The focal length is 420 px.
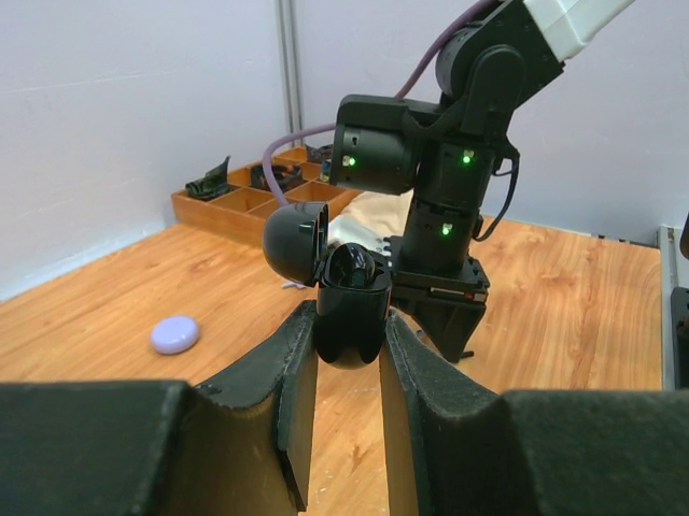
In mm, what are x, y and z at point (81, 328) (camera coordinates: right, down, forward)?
(-311, 77, 479)

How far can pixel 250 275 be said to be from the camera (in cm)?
57.3

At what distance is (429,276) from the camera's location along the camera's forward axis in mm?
340

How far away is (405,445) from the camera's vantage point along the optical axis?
0.228 feet

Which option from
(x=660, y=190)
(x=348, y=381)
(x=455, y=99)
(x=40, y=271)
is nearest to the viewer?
(x=455, y=99)

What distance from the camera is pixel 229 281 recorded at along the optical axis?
1.838 feet

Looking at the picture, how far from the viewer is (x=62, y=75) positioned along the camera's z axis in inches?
21.78

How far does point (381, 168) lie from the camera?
30.8 centimetres

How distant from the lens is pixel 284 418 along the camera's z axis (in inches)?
3.06

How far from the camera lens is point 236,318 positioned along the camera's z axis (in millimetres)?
490

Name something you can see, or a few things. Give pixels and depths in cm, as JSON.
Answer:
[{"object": "open black charging case", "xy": [351, 312], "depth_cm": 11.0}, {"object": "black earbud", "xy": [356, 264], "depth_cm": 11.6}]

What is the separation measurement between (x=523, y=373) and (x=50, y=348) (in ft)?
1.622

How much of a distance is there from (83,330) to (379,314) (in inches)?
19.08

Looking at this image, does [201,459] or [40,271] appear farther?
[40,271]

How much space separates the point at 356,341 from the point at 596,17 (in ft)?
0.895

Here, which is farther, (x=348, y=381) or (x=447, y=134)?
(x=348, y=381)

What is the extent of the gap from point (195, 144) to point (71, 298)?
351 millimetres

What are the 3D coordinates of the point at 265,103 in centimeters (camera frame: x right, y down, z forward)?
(-18.0, -33.2, 87.9)
